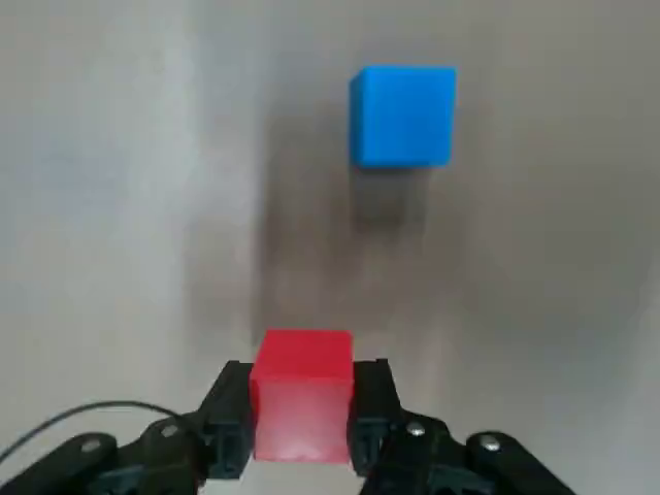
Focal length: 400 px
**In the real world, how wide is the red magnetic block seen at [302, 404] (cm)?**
Something like 3.1 cm.

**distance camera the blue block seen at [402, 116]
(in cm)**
It's about 15.1 cm away.

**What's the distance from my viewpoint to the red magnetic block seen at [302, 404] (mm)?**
122 mm.

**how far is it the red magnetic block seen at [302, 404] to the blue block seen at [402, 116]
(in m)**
0.109 m or so.

